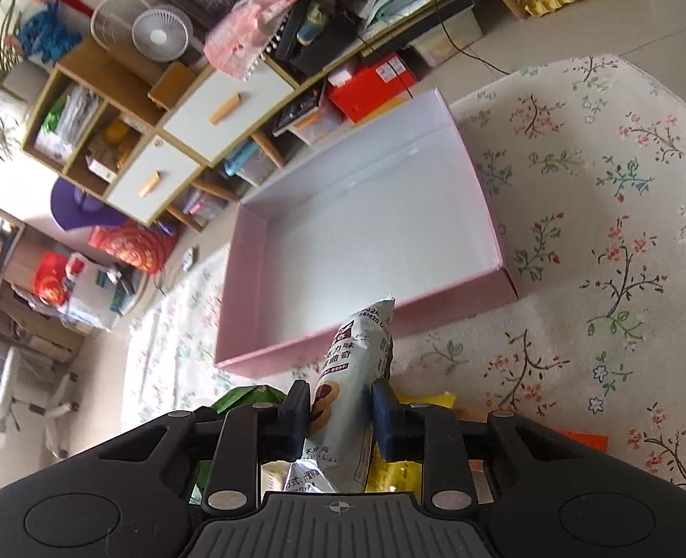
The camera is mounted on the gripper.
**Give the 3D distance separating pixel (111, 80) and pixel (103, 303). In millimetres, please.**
~1157 mm

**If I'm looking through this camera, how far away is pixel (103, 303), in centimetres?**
~163.4 cm

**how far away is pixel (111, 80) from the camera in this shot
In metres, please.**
~0.873 m

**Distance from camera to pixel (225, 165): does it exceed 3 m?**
no

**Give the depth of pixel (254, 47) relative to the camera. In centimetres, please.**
~82.0 cm

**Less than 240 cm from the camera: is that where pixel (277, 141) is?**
yes

